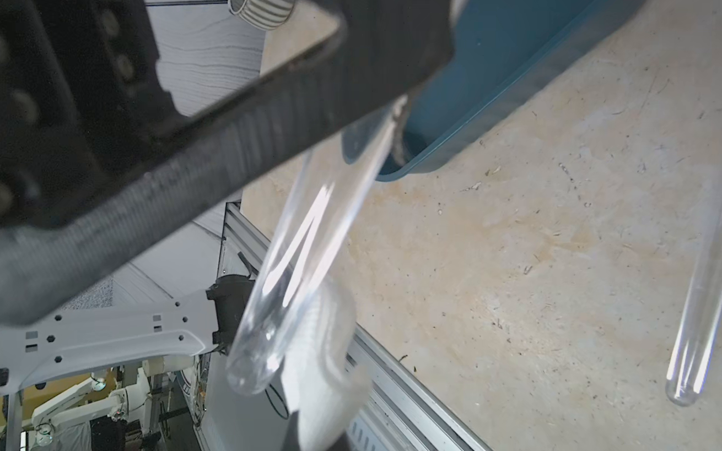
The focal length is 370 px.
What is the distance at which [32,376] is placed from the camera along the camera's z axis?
287mm

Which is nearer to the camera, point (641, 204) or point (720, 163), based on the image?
point (720, 163)

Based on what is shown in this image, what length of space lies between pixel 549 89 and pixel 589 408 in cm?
21.2

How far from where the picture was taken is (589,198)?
27.5cm

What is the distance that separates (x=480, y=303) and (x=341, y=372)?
10.78 inches

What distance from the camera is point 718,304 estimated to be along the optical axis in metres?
0.233

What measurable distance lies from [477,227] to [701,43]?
0.563ft

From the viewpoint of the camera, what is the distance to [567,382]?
0.956 ft

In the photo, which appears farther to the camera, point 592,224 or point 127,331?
point 127,331

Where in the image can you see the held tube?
(299, 255)

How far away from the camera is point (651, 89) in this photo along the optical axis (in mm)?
248

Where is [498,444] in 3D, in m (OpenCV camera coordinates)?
(0.110, 0.168, 0.332)

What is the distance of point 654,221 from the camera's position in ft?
0.823

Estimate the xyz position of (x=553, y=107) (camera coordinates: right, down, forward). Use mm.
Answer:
(139, -82, 289)

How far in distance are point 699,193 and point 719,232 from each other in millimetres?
22

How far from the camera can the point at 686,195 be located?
0.788 ft

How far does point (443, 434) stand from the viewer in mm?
369

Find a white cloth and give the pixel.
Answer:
[321,368]

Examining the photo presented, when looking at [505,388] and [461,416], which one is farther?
[461,416]
